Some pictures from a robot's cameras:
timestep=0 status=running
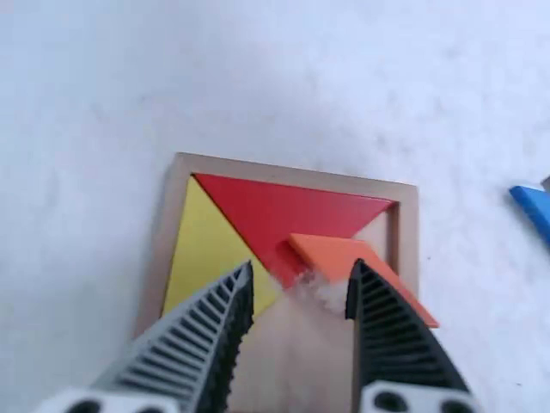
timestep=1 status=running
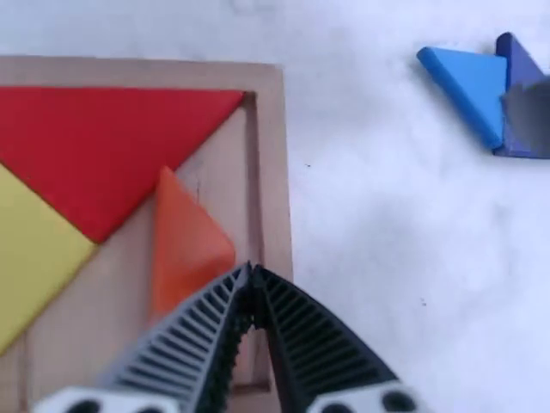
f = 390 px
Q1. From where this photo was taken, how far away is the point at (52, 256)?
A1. The estimated depth of the point at (52, 256) from the camera is 0.121 m.

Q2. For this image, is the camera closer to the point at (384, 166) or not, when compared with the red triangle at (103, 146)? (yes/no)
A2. No

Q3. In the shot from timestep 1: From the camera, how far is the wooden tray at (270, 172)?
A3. The camera sees the wooden tray at (270, 172) at a depth of 0.134 m.

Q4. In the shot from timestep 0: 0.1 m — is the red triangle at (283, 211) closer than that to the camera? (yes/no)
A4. No

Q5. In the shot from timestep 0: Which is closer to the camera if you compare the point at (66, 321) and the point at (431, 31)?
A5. For the point at (66, 321) versus the point at (431, 31), closer to the camera is the point at (66, 321).

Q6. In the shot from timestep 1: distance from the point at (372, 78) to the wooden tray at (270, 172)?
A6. The distance separating the point at (372, 78) and the wooden tray at (270, 172) is roughly 0.056 m.

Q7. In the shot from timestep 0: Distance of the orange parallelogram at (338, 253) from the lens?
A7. The estimated depth of the orange parallelogram at (338, 253) from the camera is 0.175 m.

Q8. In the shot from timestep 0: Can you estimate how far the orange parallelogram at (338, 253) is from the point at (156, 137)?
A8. Between the point at (156, 137) and the orange parallelogram at (338, 253), the distance is 0.107 m.

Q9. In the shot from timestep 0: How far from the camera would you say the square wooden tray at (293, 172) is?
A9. The photo places the square wooden tray at (293, 172) at a depth of 0.192 m.

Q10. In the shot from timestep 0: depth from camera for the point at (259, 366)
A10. The distance from the camera to the point at (259, 366) is 0.165 m.

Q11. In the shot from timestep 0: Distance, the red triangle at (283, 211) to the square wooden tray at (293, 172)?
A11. The 3D distance between the red triangle at (283, 211) and the square wooden tray at (293, 172) comes to 0.021 m.

